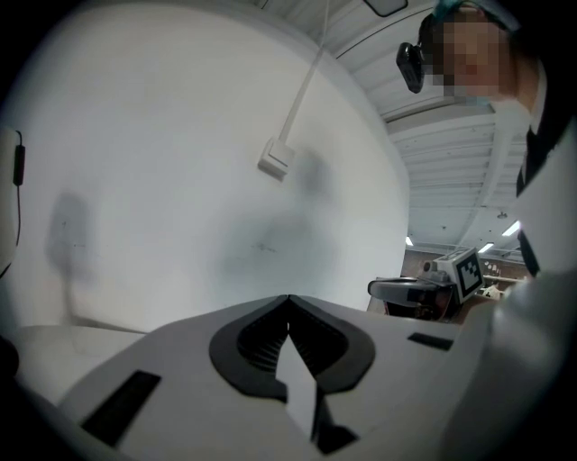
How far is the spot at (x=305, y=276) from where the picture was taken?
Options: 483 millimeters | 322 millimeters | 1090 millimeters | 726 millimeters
483 millimeters
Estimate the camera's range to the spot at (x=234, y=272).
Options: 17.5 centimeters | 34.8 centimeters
34.8 centimeters
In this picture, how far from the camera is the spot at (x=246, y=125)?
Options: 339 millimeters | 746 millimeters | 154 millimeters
339 millimeters
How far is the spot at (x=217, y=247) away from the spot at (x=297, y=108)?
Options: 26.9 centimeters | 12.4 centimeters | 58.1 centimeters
58.1 centimeters
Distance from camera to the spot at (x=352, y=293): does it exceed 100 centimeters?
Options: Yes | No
No
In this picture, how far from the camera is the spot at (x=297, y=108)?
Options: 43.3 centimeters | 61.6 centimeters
43.3 centimeters
